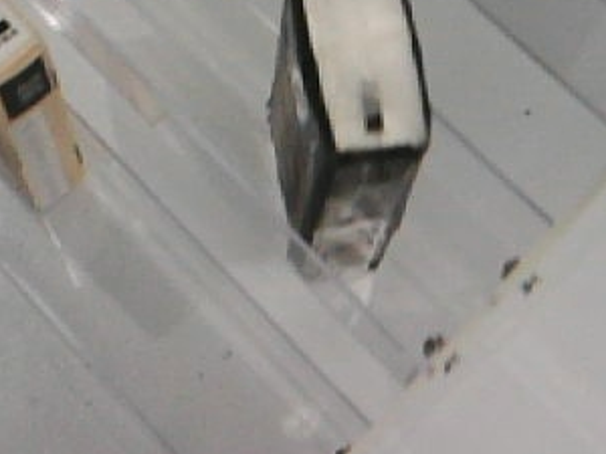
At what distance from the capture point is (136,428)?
331mm

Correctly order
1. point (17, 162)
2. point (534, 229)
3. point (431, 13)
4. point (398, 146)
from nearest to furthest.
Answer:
point (398, 146)
point (17, 162)
point (534, 229)
point (431, 13)

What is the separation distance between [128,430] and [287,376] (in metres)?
0.057

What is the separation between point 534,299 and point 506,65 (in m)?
0.097

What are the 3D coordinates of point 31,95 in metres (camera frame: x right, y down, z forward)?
(-0.080, -0.038, 0.295)

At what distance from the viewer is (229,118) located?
37.9 centimetres

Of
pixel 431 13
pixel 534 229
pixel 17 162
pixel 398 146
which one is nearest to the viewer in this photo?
pixel 398 146

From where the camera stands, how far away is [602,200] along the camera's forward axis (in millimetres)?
376

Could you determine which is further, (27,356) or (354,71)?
(27,356)

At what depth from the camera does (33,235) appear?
1.165 ft

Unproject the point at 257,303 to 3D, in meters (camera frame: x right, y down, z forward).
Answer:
(-0.016, 0.027, 0.351)

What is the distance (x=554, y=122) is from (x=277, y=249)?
4.68 inches

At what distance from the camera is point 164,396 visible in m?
0.336

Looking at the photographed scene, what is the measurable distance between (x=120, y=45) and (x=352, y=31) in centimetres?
19.0

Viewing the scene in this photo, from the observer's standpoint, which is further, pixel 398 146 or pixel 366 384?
pixel 366 384

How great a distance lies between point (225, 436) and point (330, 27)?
0.166 metres

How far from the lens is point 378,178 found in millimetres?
218

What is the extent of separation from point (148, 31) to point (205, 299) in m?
0.111

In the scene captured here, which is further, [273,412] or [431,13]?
[431,13]

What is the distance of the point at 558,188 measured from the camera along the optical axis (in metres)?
0.378

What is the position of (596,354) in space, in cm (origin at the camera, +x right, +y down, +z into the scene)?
(10.4, 4.5, 35.2)

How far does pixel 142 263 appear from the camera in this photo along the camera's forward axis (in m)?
0.354

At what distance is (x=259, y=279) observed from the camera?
0.355 m
